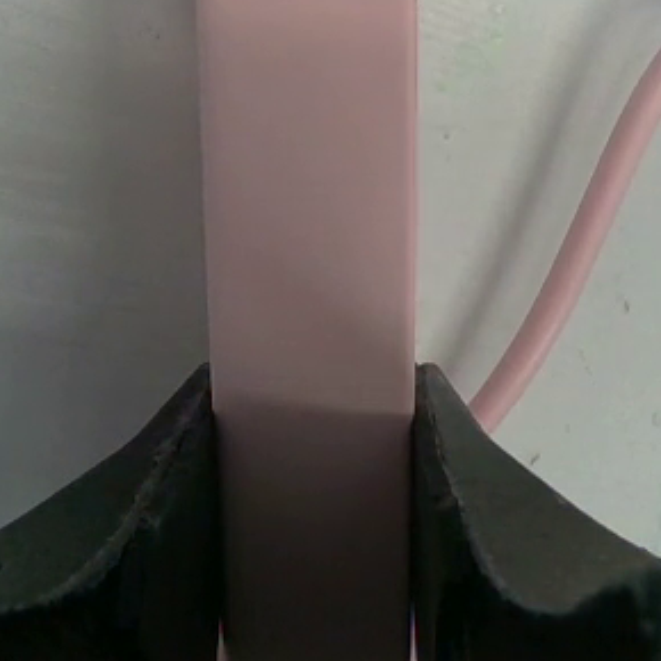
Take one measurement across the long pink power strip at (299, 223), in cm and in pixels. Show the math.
Real span ≈ 2.6 cm
Endpoints: (206, 223), (415, 223)
Span in the image = 415 - 206 = 209 px
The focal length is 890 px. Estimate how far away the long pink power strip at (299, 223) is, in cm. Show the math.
Distance = focal length × real span / span in the image = 890 × 2.6 / 209 = 11.1 cm
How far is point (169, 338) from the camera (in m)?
0.153
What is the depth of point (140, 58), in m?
0.140
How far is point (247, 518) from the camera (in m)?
0.116
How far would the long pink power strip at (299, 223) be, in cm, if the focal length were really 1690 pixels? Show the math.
Distance = focal length × real span / span in the image = 1690 × 2.6 / 209 = 21.0 cm
